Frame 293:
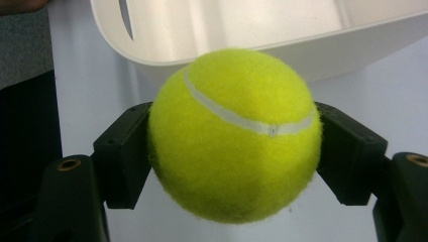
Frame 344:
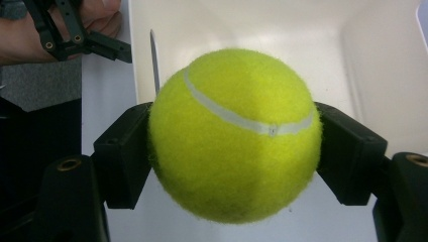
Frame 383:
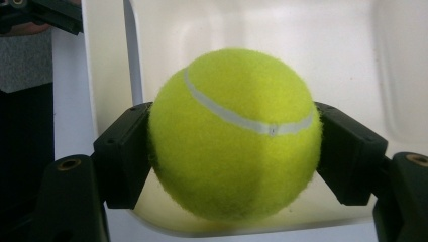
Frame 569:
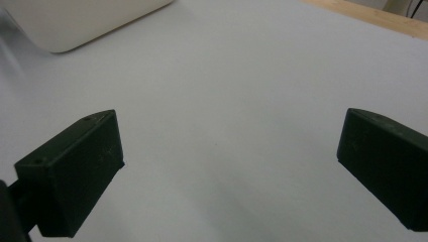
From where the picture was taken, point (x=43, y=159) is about 2.2 inches away.
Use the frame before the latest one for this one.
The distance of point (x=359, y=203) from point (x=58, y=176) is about 3.9 inches.
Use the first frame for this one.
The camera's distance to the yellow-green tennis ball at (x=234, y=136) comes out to 2.6 inches.
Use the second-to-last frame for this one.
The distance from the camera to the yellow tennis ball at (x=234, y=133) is 2.6 inches.
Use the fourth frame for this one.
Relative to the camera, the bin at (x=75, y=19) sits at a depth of 11.4 inches.
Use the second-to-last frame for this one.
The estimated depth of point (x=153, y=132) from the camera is 3.2 inches.
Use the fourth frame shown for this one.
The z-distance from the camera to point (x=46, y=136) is 8.7 inches.
